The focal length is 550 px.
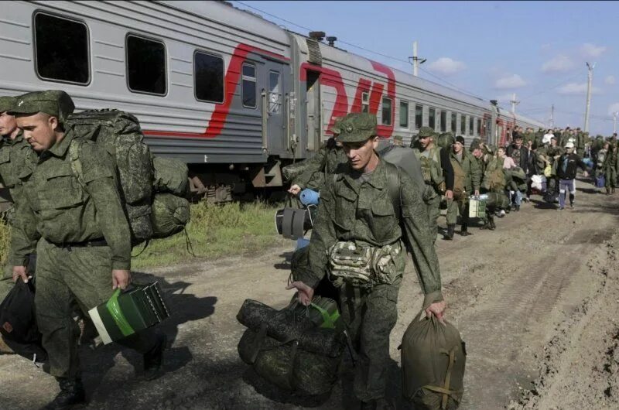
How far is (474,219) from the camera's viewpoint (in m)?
12.8

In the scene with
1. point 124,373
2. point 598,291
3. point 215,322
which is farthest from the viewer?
point 598,291

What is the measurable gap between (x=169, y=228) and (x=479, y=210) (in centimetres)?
739

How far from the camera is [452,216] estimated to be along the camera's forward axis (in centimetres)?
959

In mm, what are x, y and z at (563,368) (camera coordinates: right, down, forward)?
(1895, 1220, 4137)

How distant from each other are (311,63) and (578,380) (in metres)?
9.40

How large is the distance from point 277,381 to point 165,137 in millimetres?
6048

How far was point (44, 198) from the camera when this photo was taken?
323 cm

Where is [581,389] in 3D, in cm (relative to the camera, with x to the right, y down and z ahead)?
(187, 127, 381)

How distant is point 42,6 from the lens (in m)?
6.65

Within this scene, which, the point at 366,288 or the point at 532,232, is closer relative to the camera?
the point at 366,288

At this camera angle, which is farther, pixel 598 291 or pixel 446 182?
pixel 446 182

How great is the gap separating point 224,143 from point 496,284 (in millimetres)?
5252

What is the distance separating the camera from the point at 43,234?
329 centimetres

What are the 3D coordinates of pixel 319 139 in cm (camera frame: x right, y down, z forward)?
(22, -148, 1260)

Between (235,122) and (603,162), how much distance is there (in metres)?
14.4

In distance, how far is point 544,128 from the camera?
144ft

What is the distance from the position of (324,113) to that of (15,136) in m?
8.90

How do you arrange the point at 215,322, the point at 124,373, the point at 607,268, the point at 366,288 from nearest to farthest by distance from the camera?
the point at 366,288, the point at 124,373, the point at 215,322, the point at 607,268

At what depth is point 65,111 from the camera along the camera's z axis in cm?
331

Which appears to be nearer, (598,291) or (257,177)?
(598,291)

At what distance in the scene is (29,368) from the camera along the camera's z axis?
4.06 metres

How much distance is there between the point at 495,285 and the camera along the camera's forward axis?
6613mm
